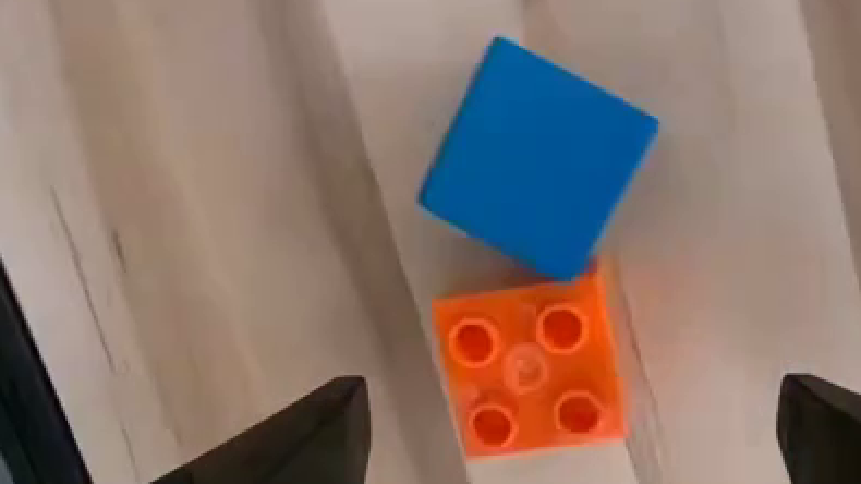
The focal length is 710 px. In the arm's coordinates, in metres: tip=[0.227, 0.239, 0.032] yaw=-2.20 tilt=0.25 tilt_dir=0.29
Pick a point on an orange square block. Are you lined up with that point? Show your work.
Orange square block: at (530, 363)
Spot straight below the gripper: (595, 364)
Gap right in the picture ≈ -0.012 m
Gap up in the picture ≈ 0.000 m
Picture right, in the arm's axes = (cos(yaw), sin(yaw)) = (cos(-2.20), sin(-2.20)) = (-0.589, -0.808)
Picture up, in the arm's axes = (-sin(yaw), cos(yaw)) = (0.808, -0.589)
Move = gap right × picture right + gap up × picture up = -0.012 × (-0.589, -0.808) + 0.000 × (0.808, -0.589) = (0.007, 0.010) m
Target = tip + move = (0.227, 0.239) + (0.007, 0.010) = (0.234, 0.249) m
Distance to move = √(0.007² + 0.010²) = 0.012 m
Lined up (within 0.02 m)? 0.012 < 0.02, so yes
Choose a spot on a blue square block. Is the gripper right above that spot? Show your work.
Blue square block: at (537, 155)
Spot straight below the gripper: (595, 364)
Gap right in the picture ≈ -0.011 m
Gap up in the picture ≈ 0.037 m
Picture right, in the arm's axes = (cos(yaw), sin(yaw)) = (cos(-2.20), sin(-2.20)) = (-0.589, -0.808)
Picture up, in the arm's axes = (-sin(yaw), cos(yaw)) = (0.808, -0.589)
Move = gap right × picture right + gap up × picture up = -0.011 × (-0.589, -0.808) + 0.037 × (0.808, -0.589) = (0.036, -0.013) m
Target = tip + move = (0.227, 0.239) + (0.036, -0.013) = (0.263, 0.226) m
Distance to move = √(0.036² + (-0.013)²) = 0.038 m
Lined up (within 0.02 m)? 0.038 ≥ 0.02, so no
